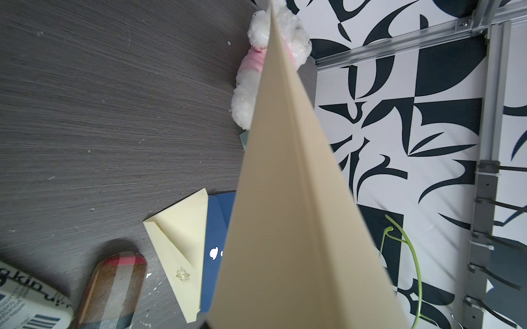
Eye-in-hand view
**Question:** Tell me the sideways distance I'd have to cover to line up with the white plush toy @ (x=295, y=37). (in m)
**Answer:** 0.05m right

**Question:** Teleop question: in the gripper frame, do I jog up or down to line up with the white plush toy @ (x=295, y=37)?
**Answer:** up

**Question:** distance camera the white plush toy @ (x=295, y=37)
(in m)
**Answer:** 0.37m

